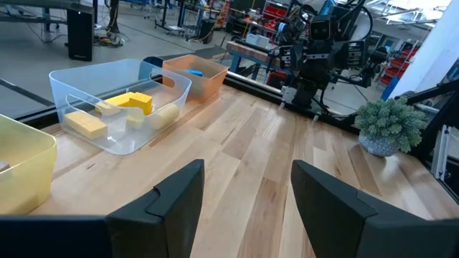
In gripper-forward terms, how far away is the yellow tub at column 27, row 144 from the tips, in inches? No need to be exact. 5 inches
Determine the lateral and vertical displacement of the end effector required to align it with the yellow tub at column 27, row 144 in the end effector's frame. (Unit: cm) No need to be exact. left: 22 centimetres, down: 4 centimetres
